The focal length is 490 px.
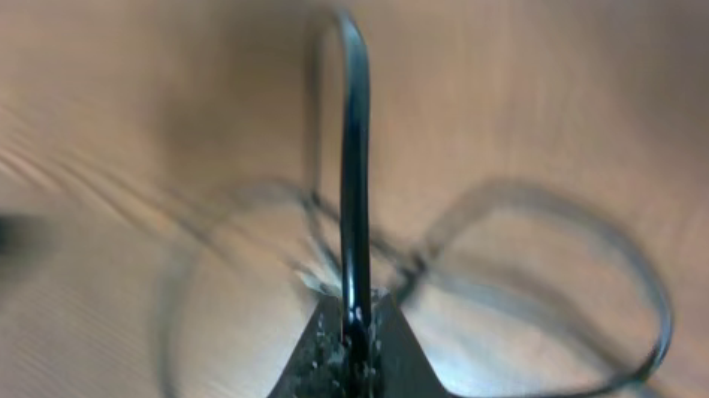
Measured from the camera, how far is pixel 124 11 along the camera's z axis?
36.5 centimetres

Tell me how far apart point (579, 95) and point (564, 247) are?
79 mm

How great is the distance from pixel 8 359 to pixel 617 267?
0.43m

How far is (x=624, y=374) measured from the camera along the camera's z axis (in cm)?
23.6

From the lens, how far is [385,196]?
0.925 feet

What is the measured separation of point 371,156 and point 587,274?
0.13 meters

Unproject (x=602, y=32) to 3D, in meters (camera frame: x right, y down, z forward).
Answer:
(0.128, -0.087, 0.248)

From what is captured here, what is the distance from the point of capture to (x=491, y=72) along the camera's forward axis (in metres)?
0.27

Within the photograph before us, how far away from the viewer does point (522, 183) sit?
10.10 inches

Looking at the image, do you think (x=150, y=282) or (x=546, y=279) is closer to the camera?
(x=546, y=279)

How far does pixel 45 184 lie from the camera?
1.249ft

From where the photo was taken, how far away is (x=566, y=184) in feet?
0.82

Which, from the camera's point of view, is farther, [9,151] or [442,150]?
[9,151]

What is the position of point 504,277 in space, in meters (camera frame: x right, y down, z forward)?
(0.078, 0.040, 0.257)

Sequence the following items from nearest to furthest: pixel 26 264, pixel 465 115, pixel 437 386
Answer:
1. pixel 437 386
2. pixel 465 115
3. pixel 26 264

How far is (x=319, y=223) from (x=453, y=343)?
0.334 ft

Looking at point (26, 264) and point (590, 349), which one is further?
point (26, 264)

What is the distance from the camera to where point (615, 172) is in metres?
0.24

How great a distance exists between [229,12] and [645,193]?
0.911 feet

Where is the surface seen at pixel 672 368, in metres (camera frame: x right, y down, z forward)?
(0.146, 0.078, 0.229)

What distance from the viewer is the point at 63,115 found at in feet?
1.25

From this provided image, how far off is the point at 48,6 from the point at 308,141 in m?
0.28

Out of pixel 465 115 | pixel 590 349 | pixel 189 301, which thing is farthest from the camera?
pixel 189 301
